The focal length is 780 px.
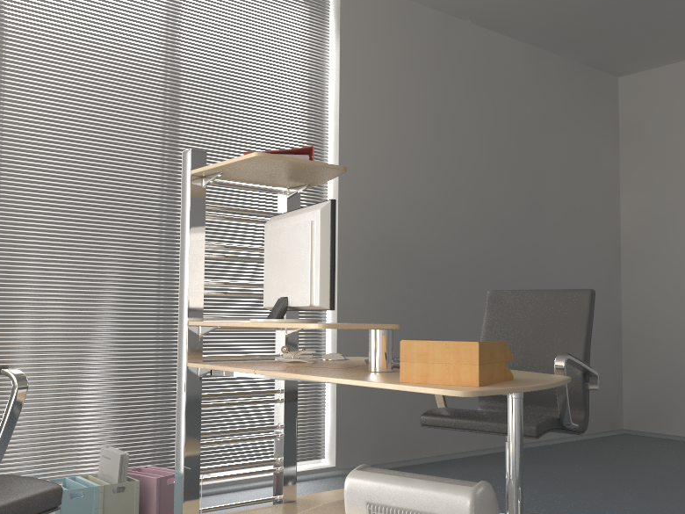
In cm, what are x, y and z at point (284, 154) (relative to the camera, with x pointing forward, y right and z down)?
(296, -22, -39)

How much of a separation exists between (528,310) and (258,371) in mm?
1424

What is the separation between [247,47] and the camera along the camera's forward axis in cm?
436

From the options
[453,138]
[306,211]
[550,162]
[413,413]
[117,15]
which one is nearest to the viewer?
[306,211]

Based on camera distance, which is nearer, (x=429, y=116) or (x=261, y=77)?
(x=261, y=77)

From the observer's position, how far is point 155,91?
397 centimetres

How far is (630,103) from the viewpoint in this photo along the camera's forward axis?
665 cm

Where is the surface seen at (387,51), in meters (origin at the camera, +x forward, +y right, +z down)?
(4.98, 0.29, -1.30)

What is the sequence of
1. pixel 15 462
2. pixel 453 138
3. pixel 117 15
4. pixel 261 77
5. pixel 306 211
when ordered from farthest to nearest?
pixel 453 138, pixel 261 77, pixel 117 15, pixel 15 462, pixel 306 211

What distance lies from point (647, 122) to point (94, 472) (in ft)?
16.8

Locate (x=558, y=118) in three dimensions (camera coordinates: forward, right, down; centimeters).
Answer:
(615, 168, -108)

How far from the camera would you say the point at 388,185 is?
4.92 m

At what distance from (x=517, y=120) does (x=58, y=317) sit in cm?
367

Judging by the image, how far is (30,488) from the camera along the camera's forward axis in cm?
161

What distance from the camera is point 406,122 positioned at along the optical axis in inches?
199

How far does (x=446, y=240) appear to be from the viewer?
17.2 ft

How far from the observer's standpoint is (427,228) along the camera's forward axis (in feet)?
16.8

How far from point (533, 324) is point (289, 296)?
1224 millimetres

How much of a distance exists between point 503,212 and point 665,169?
166 centimetres

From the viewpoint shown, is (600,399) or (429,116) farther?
(600,399)

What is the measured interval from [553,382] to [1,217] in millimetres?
2506

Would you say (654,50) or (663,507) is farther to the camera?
(654,50)

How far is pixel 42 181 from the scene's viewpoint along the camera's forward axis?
357cm
